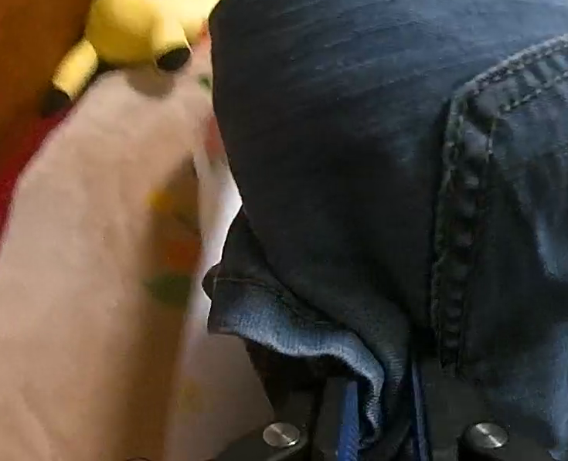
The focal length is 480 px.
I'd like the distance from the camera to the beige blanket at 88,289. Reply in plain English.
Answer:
In this image, the depth of the beige blanket at 88,289 is roughly 46.1 cm.
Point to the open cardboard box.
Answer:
The camera can't see the open cardboard box from here.
